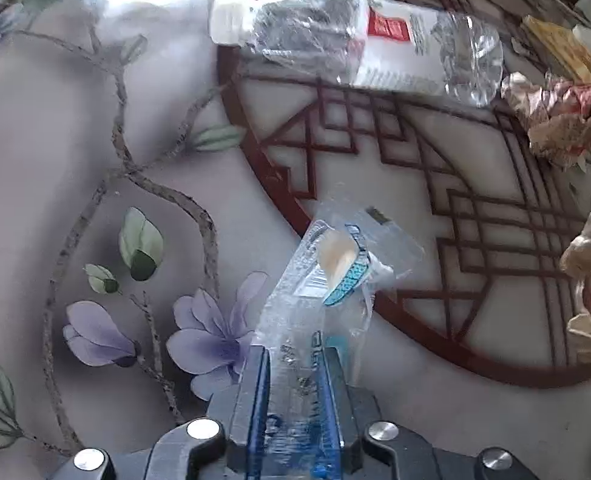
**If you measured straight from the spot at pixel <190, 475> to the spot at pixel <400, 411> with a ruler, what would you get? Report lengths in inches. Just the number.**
4.4

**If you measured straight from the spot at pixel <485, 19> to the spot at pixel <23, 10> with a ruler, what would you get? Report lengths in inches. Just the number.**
17.2

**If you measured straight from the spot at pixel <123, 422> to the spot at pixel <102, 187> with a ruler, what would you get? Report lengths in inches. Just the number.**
4.2

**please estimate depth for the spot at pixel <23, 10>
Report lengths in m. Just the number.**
0.202

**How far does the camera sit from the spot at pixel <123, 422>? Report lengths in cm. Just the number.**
12.3

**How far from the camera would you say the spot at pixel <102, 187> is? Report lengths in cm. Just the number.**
15.9

